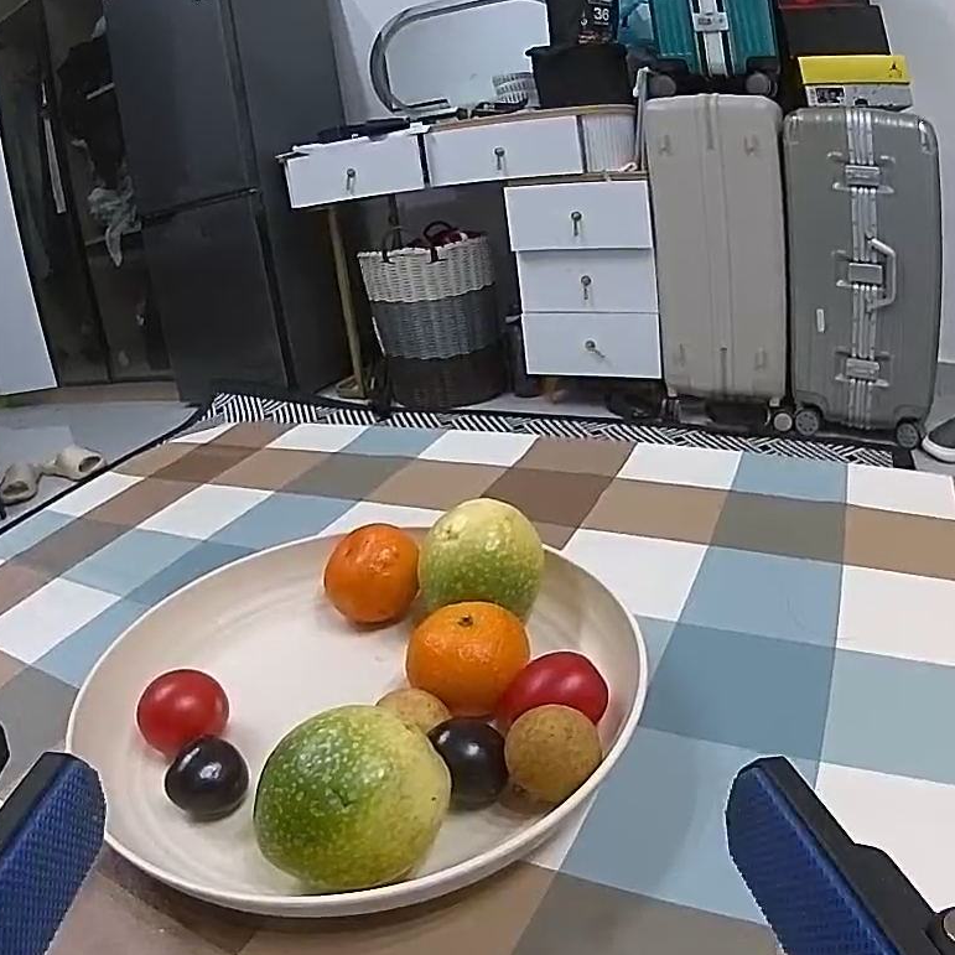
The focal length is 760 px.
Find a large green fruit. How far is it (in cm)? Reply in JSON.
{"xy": [349, 792], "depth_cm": 17.4}
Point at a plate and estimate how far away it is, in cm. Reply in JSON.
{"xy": [259, 624], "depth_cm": 32.2}
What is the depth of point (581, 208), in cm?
157.1
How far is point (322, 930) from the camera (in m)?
0.190
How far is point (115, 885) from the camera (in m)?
0.209
